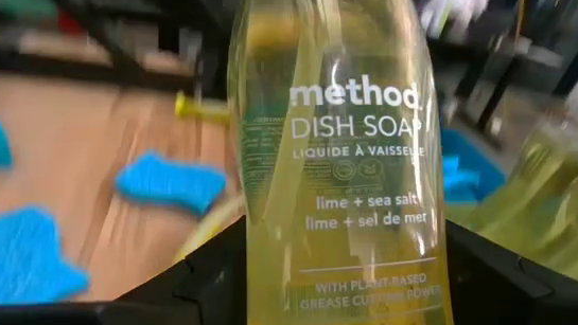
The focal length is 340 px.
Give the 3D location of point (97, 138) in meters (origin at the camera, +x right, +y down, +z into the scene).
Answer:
(-0.253, -0.032, 0.472)

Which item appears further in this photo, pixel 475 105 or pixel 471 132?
pixel 475 105

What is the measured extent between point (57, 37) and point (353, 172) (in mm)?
805

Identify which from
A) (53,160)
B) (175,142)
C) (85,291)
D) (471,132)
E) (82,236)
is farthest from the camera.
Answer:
(471,132)

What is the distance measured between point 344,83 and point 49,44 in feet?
2.472

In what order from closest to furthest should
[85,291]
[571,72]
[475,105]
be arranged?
[85,291]
[475,105]
[571,72]

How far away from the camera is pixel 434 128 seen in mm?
83

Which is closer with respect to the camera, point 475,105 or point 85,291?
point 85,291

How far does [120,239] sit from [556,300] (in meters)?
0.362

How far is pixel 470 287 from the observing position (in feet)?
0.243

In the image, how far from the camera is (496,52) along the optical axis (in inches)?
95.27

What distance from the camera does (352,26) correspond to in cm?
8.4

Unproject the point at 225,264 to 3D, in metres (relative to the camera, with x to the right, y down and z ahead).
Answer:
(-0.013, 0.021, 0.073)

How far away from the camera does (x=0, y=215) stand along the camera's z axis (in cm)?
34.3

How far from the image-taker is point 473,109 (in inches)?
127.55

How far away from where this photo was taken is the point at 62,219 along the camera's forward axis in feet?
1.152

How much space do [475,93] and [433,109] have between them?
392.5cm

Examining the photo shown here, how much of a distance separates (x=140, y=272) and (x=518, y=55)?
10.085 feet

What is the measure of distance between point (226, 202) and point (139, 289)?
356 millimetres

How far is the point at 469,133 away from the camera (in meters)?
2.817

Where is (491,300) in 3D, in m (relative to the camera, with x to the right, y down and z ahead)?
(0.042, 0.028, 0.067)

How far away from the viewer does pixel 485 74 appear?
3332 millimetres
